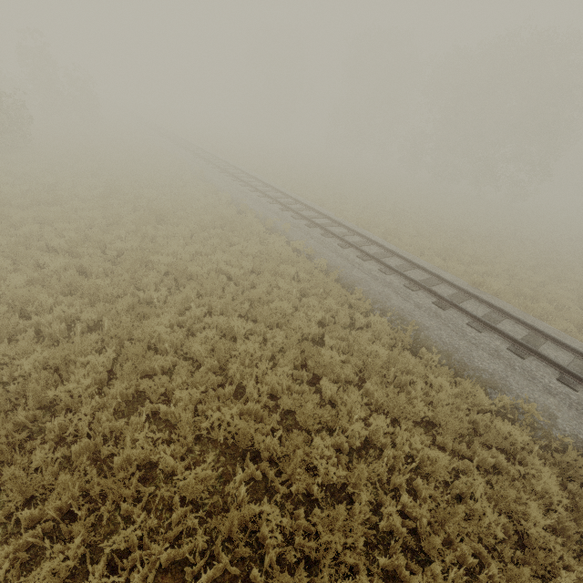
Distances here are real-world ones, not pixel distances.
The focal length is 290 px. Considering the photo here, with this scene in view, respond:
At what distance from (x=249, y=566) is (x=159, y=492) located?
1.62 m

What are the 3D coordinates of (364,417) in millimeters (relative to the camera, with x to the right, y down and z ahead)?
(1586, 2729, 6305)

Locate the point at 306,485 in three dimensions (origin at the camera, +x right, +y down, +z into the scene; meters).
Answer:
(0.25, 3.18, 4.79)

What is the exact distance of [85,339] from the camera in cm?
633

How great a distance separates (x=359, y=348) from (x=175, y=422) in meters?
4.70

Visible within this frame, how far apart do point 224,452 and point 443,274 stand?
1149 centimetres

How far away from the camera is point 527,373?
25.3 ft

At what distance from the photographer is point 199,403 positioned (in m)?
5.92

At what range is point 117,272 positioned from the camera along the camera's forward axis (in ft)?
28.6

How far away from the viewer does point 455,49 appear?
32438 mm

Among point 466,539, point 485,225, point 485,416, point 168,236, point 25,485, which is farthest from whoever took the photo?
point 485,225

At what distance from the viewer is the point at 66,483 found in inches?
160

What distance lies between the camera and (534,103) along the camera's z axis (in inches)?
1102

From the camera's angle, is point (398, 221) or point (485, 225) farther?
point (485, 225)

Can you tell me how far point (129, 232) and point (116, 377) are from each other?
23.2ft

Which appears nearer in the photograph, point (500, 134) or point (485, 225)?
point (485, 225)

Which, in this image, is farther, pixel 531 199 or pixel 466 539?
pixel 531 199

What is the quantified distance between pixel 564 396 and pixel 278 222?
12178mm

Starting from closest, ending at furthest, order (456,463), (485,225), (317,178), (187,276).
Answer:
(456,463)
(187,276)
(485,225)
(317,178)

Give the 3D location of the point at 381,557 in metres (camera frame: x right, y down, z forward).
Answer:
(1.33, 3.92, 4.30)

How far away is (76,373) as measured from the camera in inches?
217
